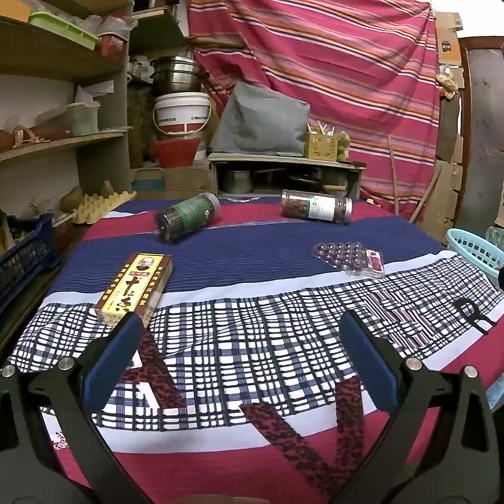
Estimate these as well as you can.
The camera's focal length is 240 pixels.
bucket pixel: column 183, row 113
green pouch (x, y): Not found
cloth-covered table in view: Yes
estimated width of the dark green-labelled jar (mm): 58
